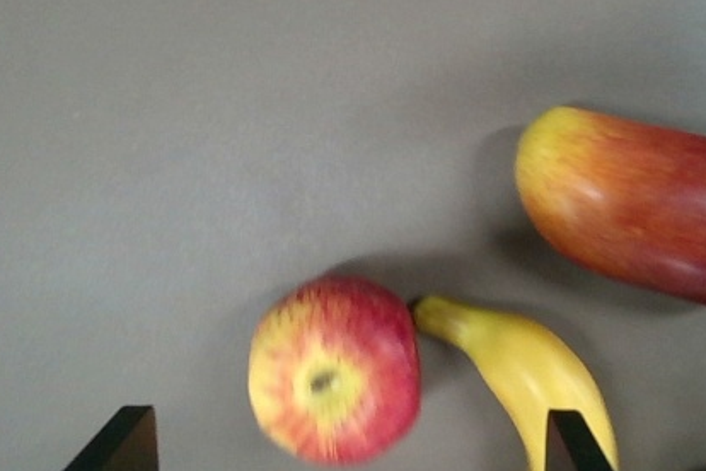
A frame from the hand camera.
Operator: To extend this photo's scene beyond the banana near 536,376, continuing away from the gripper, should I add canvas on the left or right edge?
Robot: right
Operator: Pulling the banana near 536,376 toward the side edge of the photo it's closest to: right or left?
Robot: right
